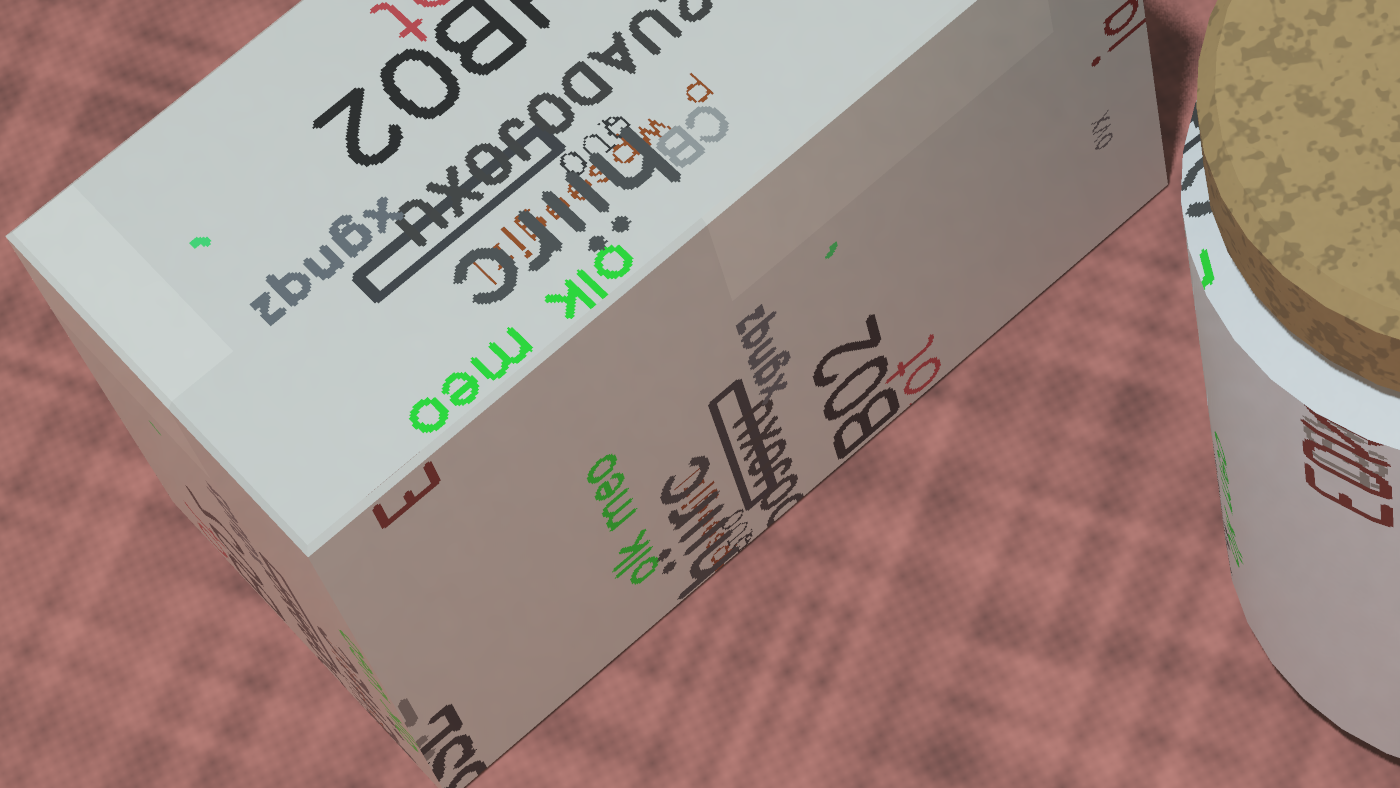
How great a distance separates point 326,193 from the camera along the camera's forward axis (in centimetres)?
46.5

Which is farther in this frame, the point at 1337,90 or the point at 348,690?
the point at 348,690

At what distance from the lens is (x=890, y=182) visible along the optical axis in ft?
1.564

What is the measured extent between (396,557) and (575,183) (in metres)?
0.048

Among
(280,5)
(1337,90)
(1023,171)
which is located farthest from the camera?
(280,5)

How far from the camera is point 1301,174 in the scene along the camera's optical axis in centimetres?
40.1

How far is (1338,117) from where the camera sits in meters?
0.404

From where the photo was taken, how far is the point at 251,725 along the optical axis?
0.513 m

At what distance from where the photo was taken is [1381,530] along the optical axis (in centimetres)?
42.5

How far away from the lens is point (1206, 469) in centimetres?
50.7

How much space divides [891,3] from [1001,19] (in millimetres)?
15

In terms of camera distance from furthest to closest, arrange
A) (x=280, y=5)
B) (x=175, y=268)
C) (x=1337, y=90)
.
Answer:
(x=280, y=5), (x=175, y=268), (x=1337, y=90)

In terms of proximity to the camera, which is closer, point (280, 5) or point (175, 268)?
point (175, 268)

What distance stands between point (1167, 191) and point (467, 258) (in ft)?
0.375

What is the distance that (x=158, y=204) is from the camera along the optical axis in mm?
468

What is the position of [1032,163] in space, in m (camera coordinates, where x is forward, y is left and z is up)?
(0.498, -0.042, 0.029)

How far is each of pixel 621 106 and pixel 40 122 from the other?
0.436 feet

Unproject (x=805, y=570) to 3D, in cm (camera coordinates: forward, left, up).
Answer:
(51.0, -1.4, -2.3)

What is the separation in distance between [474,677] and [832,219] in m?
0.072

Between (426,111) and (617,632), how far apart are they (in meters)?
0.076

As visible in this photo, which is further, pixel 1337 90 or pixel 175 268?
pixel 175 268

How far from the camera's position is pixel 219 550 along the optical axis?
0.524m

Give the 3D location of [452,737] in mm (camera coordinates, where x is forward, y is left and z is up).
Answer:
(492, 31, -43)
